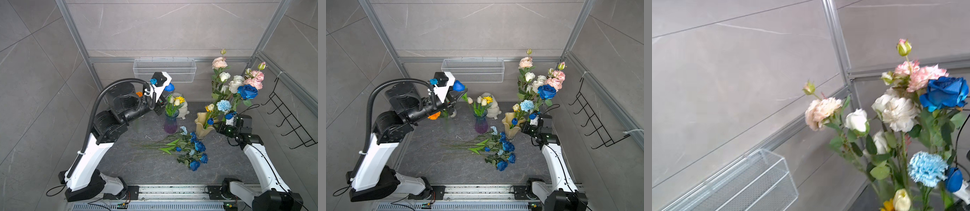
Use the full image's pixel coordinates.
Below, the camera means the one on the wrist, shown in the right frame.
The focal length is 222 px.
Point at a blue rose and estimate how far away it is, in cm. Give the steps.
Location: (945, 92)
Opposite edges: (941, 76), (946, 106)
Apparent span = √((946 − 941)² + (106 − 76)²) = 30 px
True span ≈ 5.2 cm
Distance = focal length × true span / apparent span = 222 × 5.2 / 30 = 38.5 cm
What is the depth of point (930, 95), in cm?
38.0
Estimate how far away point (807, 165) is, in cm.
79.2
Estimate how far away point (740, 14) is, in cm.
57.4
